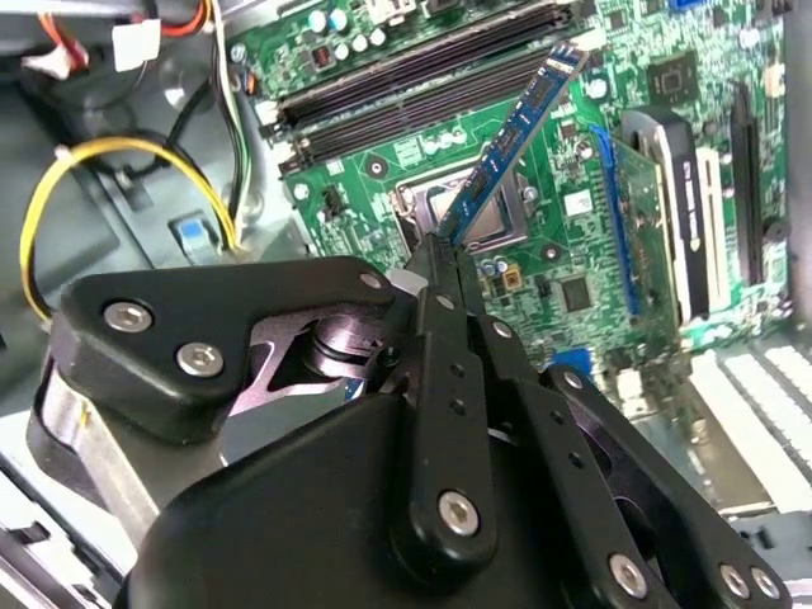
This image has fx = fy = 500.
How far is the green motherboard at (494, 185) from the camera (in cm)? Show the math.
Actual size: about 25.8 cm
Edges: (286, 185), (784, 185)
Size in the image = 784 - 286 = 498 px
Distance from the camera = focal length * actual size / size in the image = 500 * 25.8 / 498 = 25.9 cm
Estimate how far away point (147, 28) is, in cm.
17.9
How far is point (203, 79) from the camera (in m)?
0.259
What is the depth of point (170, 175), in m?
0.286
